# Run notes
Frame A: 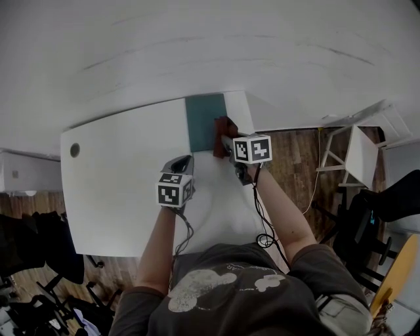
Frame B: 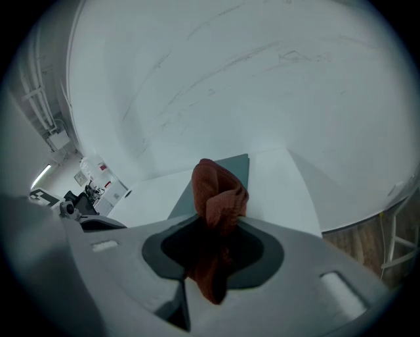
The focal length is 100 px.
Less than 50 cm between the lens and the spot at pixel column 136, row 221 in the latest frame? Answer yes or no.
Yes.
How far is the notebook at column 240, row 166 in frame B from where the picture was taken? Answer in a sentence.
I'd say 21.7 cm.
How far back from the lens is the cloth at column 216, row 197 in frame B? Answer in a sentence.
That's 9.6 cm.
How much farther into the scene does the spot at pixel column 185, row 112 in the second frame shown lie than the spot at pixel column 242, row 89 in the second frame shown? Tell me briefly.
Estimated 7.0 cm.
